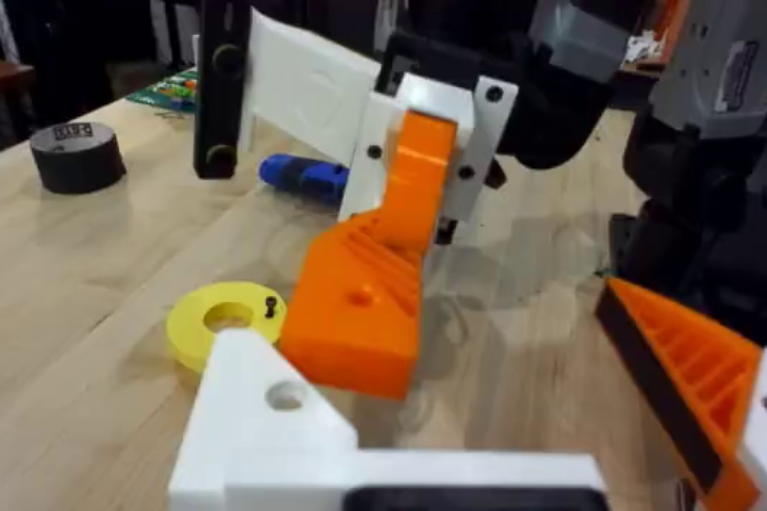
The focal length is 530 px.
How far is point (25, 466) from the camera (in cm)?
30.5
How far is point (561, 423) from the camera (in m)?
0.350
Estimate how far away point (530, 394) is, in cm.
36.9
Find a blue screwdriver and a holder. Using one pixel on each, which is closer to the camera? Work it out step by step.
Blue screwdriver: pixel (307, 173), depth ≈ 55.6 cm
Holder: pixel (273, 421), depth ≈ 13.5 cm
Depths: 13.5 < 55.6
Closer: holder
